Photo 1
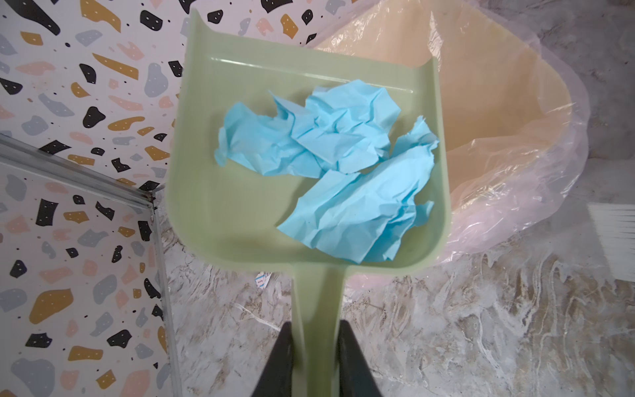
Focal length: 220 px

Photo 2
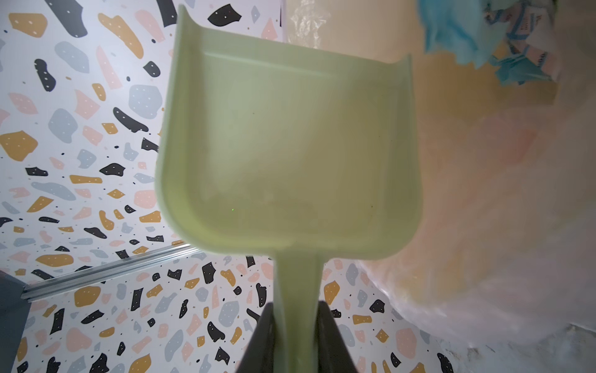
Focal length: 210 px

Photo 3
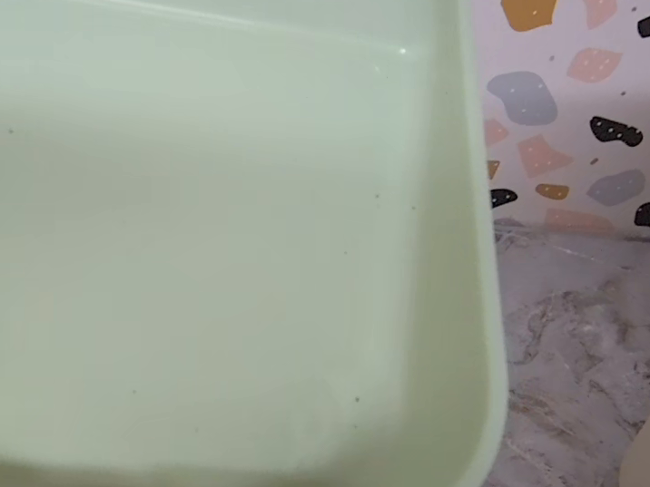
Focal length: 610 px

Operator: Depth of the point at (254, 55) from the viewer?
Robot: approx. 145 millimetres
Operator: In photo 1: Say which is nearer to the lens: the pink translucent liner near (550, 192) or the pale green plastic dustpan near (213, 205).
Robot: the pale green plastic dustpan
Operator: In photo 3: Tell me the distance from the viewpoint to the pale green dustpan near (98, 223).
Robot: approx. 121 millimetres
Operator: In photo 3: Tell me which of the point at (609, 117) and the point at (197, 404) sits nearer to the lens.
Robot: the point at (197, 404)
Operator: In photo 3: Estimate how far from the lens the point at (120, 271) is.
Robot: approx. 120 millimetres
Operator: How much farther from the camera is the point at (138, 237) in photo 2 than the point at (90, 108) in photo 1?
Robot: 174 millimetres
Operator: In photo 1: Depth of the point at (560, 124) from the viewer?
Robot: approx. 153 millimetres
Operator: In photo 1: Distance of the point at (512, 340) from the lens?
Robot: approx. 334 millimetres
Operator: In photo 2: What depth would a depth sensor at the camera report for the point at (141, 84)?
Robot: approx. 358 millimetres
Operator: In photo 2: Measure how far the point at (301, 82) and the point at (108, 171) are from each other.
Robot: approx. 505 millimetres
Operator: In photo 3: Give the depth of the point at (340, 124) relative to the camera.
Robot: approx. 149 millimetres
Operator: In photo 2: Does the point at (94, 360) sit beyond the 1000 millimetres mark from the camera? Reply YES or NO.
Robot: NO
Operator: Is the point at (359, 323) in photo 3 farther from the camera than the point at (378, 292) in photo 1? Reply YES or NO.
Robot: NO
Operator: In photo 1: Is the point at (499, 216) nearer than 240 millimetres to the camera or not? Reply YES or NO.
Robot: YES
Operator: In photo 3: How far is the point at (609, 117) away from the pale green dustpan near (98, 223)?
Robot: approx. 569 millimetres
